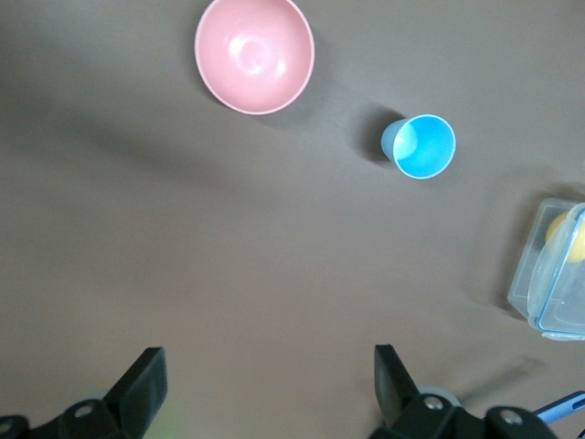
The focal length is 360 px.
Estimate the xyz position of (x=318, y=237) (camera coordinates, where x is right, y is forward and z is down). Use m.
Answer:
(0.036, 0.532, 0.025)

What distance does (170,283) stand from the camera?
0.539 meters

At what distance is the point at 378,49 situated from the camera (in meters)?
0.454

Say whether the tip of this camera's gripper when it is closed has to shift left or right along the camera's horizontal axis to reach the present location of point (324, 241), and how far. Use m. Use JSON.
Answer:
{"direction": "right", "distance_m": 0.056}

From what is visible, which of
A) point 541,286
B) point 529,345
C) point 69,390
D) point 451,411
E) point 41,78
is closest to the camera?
point 451,411

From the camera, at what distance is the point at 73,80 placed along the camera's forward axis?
44.0cm

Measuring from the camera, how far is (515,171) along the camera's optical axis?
521 mm

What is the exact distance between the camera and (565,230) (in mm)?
483

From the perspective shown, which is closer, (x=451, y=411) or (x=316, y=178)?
(x=451, y=411)

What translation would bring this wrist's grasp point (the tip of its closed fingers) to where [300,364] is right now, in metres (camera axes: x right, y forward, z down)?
(0.020, 0.441, 0.186)

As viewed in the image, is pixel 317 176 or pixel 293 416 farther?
pixel 293 416

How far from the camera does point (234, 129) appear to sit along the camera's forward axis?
0.474 meters

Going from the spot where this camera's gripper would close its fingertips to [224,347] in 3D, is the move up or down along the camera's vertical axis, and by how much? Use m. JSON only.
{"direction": "down", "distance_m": 0.149}

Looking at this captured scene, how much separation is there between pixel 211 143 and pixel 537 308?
20.83 inches

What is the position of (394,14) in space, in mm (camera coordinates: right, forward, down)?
(126, 442, -261)

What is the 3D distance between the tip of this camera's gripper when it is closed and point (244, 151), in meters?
0.360

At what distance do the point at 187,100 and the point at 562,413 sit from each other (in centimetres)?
73.0

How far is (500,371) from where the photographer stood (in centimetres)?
64.2

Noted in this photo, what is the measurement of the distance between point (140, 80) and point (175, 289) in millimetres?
300

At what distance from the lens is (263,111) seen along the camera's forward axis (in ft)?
1.384

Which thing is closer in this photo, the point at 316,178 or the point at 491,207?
the point at 316,178

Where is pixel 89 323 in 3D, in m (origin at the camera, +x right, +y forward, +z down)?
(-0.323, 0.551, 0.161)

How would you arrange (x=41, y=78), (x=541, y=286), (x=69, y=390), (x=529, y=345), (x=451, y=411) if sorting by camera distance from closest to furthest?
(x=451, y=411) < (x=41, y=78) < (x=541, y=286) < (x=69, y=390) < (x=529, y=345)

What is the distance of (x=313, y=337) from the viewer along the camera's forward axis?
589mm

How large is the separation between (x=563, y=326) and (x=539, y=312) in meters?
0.062

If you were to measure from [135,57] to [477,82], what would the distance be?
0.449 meters

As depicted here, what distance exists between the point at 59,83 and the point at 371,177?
1.399ft
